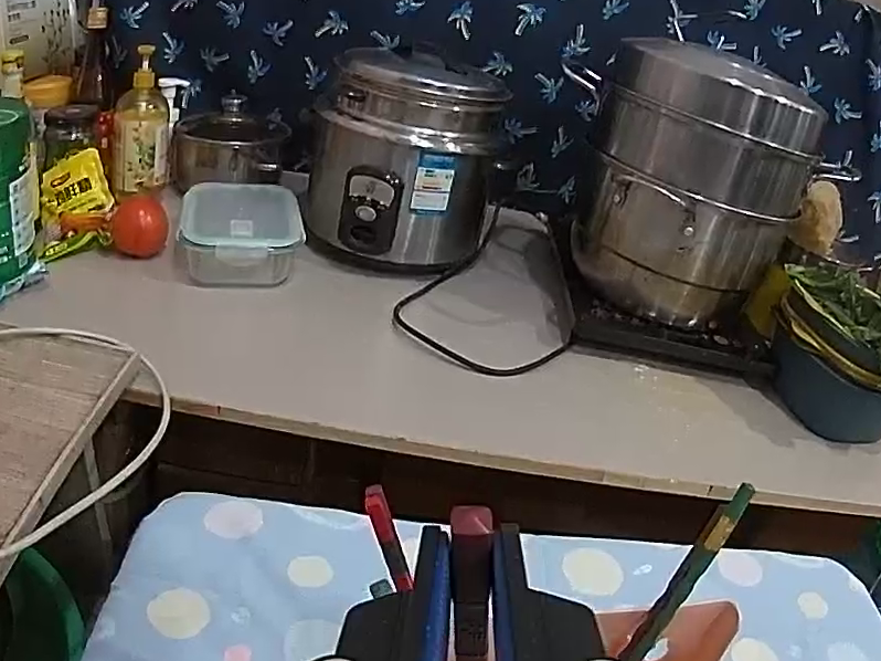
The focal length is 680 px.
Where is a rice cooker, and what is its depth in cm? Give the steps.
Location: (409, 159)
Opposite edges: (386, 271), (417, 57)
Apparent span = sqrt((417 - 386)**2 + (271 - 57)**2) = 216 px
True span ~ 26.7 cm
Depth = focal length * true span / apparent span = 680 * 26.7 / 216 = 84.1 cm
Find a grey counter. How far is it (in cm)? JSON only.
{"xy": [359, 358], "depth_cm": 69.2}
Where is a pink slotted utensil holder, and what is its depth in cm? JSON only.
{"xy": [673, 640], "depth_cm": 36.3}
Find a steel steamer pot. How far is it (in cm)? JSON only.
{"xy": [701, 181], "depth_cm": 70.1}
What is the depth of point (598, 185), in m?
0.785
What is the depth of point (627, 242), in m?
0.771
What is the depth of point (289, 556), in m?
0.508
